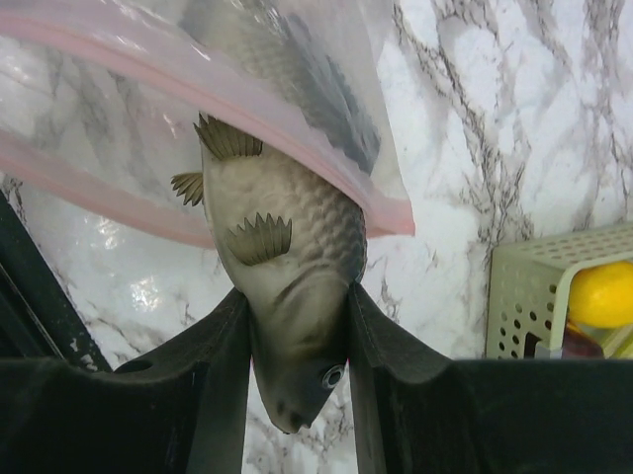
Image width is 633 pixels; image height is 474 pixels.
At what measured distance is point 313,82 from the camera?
0.137m

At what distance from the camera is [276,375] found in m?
0.125

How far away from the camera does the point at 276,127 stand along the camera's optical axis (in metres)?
0.121

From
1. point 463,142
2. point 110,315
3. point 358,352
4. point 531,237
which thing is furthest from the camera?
point 531,237

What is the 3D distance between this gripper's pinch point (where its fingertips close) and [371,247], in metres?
0.164

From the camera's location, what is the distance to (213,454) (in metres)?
0.078

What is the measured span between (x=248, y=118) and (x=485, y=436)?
108 mm

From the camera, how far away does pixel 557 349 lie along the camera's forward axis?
27.9 cm

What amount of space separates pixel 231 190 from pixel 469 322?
0.991 feet

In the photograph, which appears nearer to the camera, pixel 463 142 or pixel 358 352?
pixel 358 352

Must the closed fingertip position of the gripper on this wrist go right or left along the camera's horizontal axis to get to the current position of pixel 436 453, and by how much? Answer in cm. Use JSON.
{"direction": "right", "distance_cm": 2.0}

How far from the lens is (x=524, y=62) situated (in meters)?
0.313

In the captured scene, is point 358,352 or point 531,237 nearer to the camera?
point 358,352

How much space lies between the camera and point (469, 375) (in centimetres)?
3.5

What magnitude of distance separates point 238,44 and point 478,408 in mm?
132

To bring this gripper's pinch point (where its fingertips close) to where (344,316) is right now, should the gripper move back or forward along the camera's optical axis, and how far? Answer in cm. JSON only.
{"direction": "back", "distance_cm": 2.0}

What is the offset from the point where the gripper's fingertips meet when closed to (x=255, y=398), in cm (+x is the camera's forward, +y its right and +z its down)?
(15.5, -4.4, 10.6)

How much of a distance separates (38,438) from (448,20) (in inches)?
12.96

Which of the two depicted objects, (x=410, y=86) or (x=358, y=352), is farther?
(x=410, y=86)

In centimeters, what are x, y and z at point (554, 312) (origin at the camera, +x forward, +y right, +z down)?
(27.3, 16.7, 5.2)

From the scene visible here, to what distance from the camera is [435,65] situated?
0.288 metres

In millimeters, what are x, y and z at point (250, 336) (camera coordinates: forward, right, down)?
(122, -22, 31)

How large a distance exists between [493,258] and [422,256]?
71 mm

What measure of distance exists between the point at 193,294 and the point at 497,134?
27.2 cm

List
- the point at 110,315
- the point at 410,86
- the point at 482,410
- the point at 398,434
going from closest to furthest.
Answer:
the point at 482,410 → the point at 398,434 → the point at 110,315 → the point at 410,86

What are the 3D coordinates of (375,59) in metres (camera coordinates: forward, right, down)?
(0.272, 0.040, -0.127)

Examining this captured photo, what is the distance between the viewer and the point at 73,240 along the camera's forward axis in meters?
0.238
